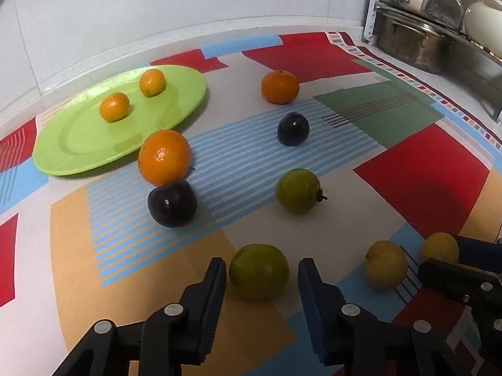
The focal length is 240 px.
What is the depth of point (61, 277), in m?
0.120
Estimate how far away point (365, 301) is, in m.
0.121
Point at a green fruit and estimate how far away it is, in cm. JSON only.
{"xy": [259, 269], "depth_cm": 10.9}
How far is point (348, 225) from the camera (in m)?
0.153
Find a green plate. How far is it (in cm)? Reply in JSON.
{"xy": [78, 141], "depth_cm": 20.4}
